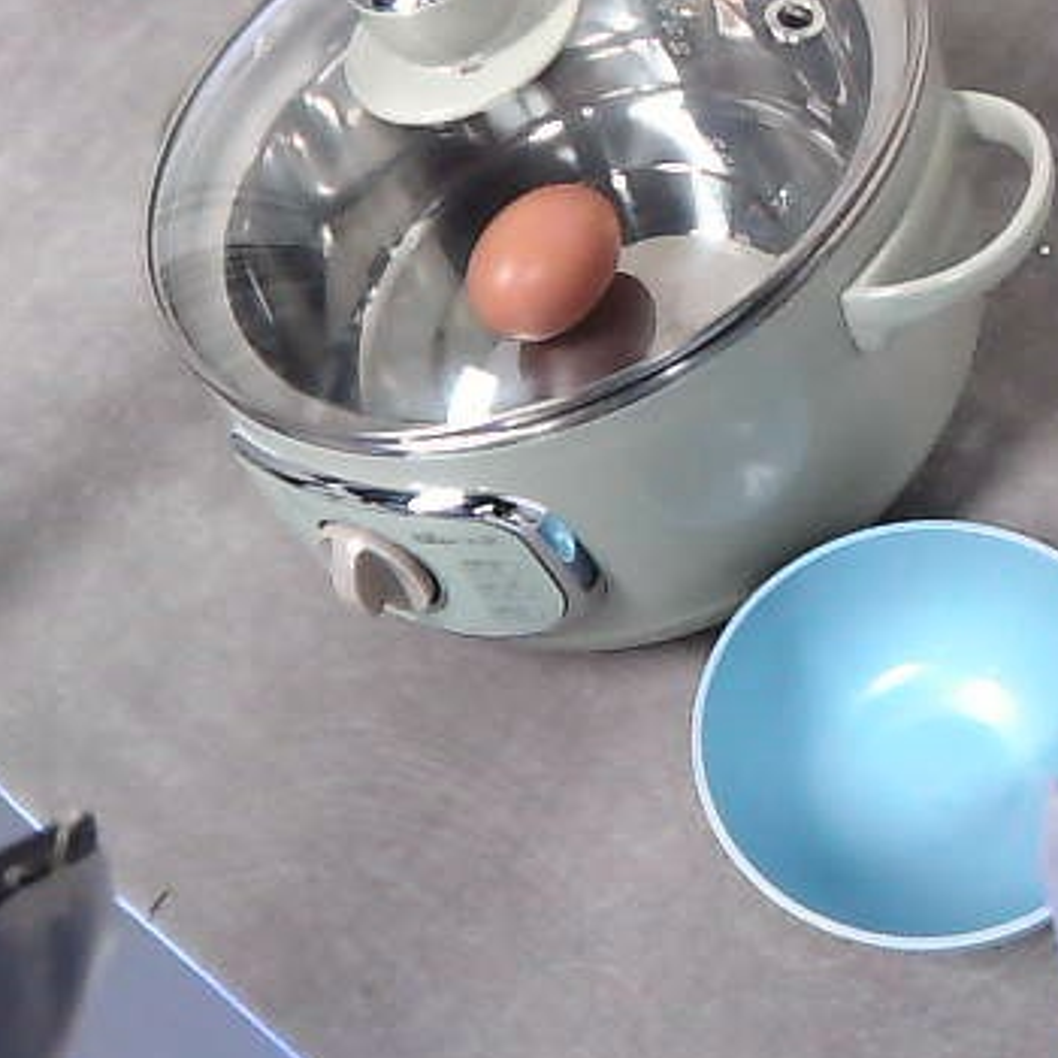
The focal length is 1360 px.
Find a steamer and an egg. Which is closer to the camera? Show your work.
Steamer: pixel (627, 442), depth ≈ 34.5 cm
Egg: pixel (542, 258), depth ≈ 43.5 cm
Compare the depths: 34.5 < 43.5
Closer: steamer
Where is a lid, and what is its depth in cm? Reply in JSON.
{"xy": [748, 83], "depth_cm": 45.4}
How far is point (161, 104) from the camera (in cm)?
69.7
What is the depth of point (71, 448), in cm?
59.4
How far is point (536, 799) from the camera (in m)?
0.440
